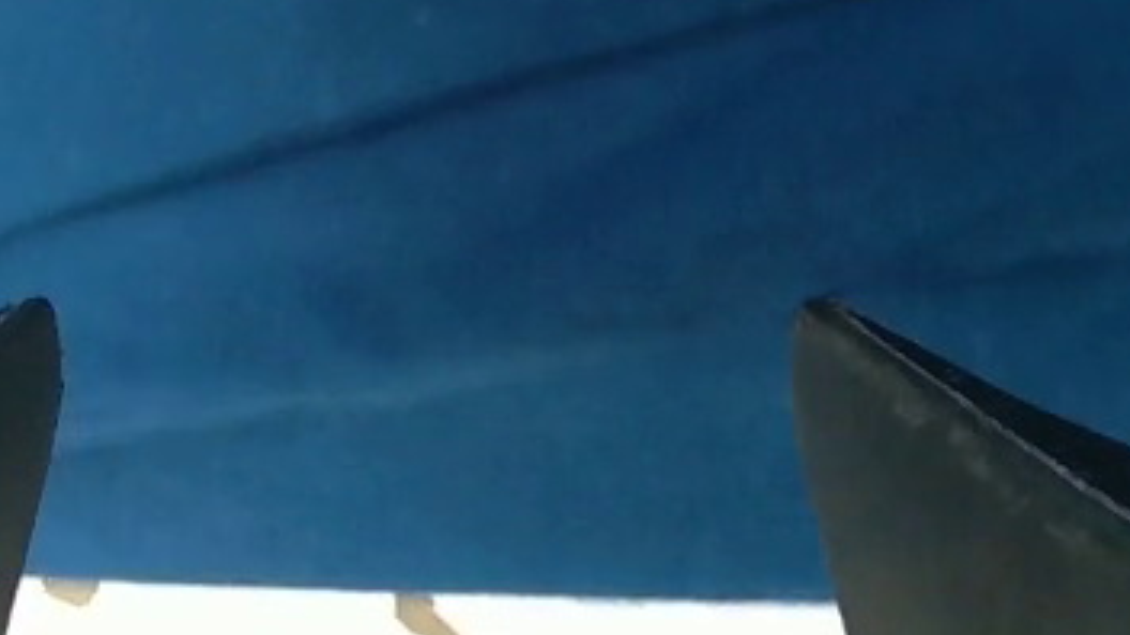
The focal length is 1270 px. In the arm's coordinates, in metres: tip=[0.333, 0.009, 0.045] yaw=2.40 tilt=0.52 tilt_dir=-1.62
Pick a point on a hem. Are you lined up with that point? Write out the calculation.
Hem: at (441, 479)
Where the gripper would land: (502, 206)
Error right in the picture ≈ -0.009 m
Error up in the picture ≈ -0.053 m
Picture right, in the arm's axes = (cos(yaw), sin(yaw)) = (cos(2.40), sin(2.40)) = (-0.737, 0.675)
Picture up, in the arm's axes = (-sin(yaw), cos(yaw)) = (-0.675, -0.737)
Move = error right · picture right + error up · picture up = -0.009 · (-0.737, 0.675) + (-0.053) · (-0.675, -0.737) = (0.042, 0.033) m
Goal = tip + move = (0.333, 0.009) + (0.042, 0.033) = (0.375, 0.042) m
Distance to move = √(0.042² + 0.033²) = 0.053 m
Lined up (within 0.02 m)? 0.053 ≥ 0.02, so no
